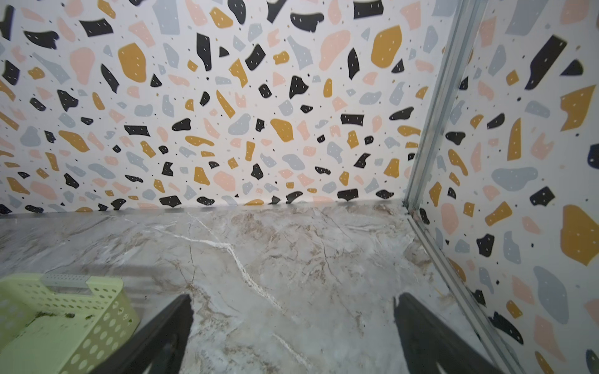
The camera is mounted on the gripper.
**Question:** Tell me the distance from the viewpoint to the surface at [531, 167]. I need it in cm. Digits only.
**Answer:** 29.3

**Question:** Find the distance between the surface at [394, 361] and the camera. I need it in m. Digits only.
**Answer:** 0.284

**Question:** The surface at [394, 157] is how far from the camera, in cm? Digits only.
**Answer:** 52.1

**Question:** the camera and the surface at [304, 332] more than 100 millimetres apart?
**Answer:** yes

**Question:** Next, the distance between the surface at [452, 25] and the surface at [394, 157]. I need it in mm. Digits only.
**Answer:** 253

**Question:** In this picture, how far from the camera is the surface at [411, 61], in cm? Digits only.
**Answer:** 41.5

